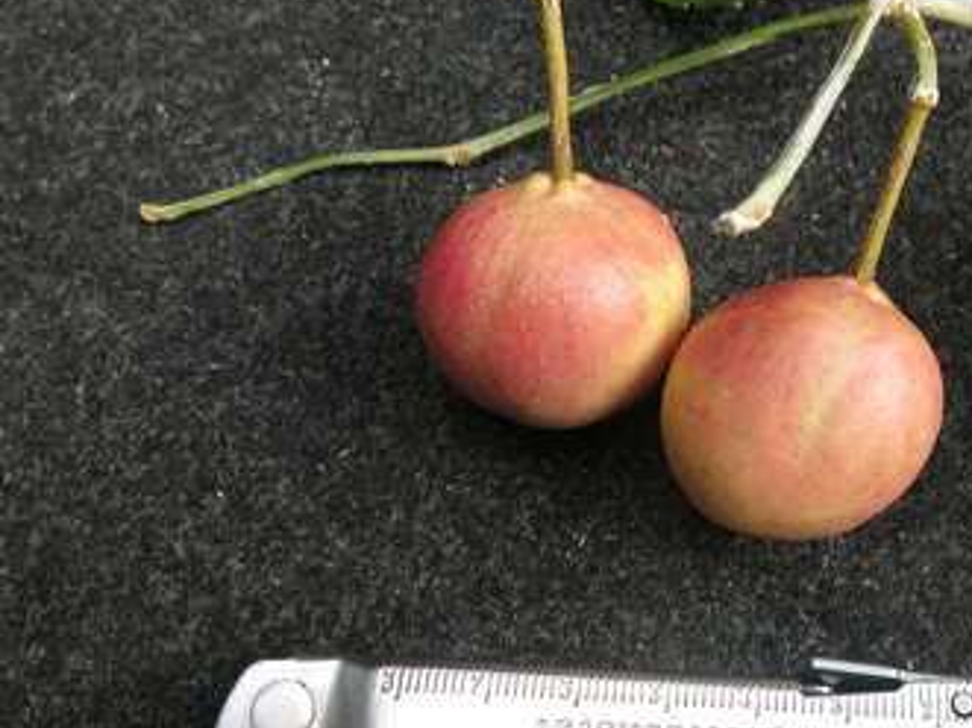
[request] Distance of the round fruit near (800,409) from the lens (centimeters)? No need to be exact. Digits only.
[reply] 25
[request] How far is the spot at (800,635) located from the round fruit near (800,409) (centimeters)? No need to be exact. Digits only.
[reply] 4
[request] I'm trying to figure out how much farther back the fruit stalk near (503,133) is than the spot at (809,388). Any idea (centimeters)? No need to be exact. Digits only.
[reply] 4
